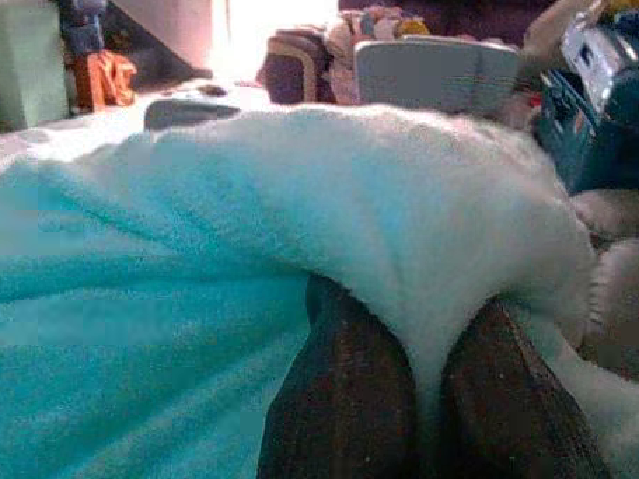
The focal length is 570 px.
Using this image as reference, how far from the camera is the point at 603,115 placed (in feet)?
3.081

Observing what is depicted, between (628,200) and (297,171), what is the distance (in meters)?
0.891

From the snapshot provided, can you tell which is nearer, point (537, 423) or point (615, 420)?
point (537, 423)

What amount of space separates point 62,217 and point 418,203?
0.069 metres

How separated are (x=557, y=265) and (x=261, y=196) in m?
0.048

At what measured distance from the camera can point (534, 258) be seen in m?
0.082

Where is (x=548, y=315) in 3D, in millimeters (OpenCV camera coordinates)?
(39, 13, 96)

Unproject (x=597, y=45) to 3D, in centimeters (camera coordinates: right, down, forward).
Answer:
(57.2, -39.9, 112.9)

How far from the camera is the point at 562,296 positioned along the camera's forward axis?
3.76 inches

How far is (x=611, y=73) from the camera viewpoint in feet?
3.156

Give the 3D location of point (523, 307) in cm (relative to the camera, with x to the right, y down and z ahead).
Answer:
(3.2, 1.1, 8.8)

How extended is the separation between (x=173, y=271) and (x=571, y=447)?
2.66 inches

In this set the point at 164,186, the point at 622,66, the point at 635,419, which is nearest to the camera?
the point at 635,419

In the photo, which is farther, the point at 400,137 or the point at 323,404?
the point at 400,137

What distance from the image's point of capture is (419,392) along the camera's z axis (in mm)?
67

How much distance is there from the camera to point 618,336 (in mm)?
603

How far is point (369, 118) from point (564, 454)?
6.0 cm

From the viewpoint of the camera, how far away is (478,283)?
0.074 metres

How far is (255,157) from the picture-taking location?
0.097 m

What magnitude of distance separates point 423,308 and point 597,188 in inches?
40.81

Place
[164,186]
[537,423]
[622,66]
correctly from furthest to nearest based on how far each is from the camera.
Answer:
[622,66]
[164,186]
[537,423]

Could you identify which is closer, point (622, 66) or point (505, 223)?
point (505, 223)

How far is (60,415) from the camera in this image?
89mm
